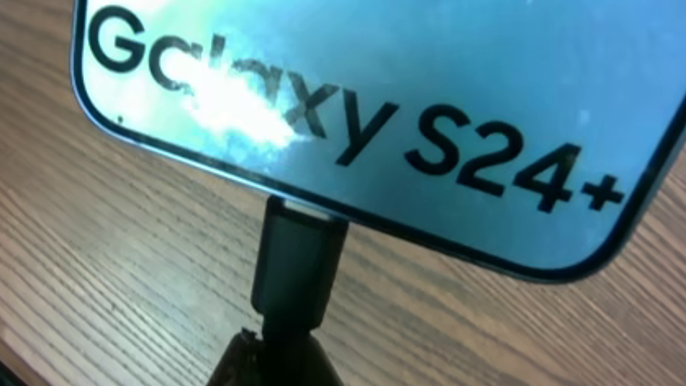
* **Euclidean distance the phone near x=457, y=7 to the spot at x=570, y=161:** 0.9 inches
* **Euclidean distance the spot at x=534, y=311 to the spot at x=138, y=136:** 9.0 inches
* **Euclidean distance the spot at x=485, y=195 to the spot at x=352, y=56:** 0.9 inches
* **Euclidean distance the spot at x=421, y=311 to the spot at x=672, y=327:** 4.3 inches
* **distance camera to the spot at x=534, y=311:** 10.2 inches
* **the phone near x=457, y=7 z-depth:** 2.4 inches
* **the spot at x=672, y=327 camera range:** 10.1 inches
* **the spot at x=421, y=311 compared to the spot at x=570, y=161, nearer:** the spot at x=570, y=161
